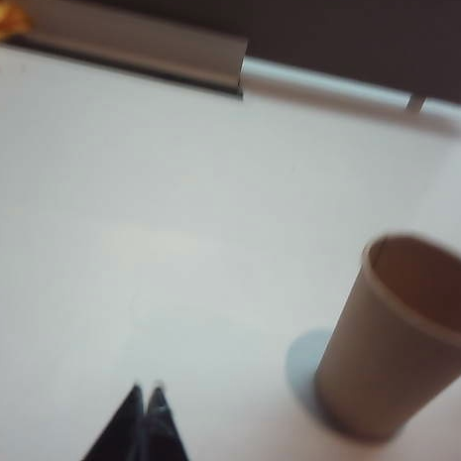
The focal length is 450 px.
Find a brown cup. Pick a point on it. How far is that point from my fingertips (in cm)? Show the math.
Where the fingertips would meet: at (145, 404), depth ≈ 9.5 cm
Brown cup: at (403, 336), depth ≈ 20.2 cm
Forward = object depth − fingertip depth = 20.2 − 9.5 = 10.7 cm
Right of the fingertips ≈ 10.5 cm
Down from the fingertips ≈ 1.2 cm
Distance = √(forward² + right² + down²) = √(10.7² + 10.5² + 1.2²) = 15.0 cm
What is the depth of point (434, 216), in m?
0.481
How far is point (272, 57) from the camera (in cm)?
73.0
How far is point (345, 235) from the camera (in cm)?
41.5
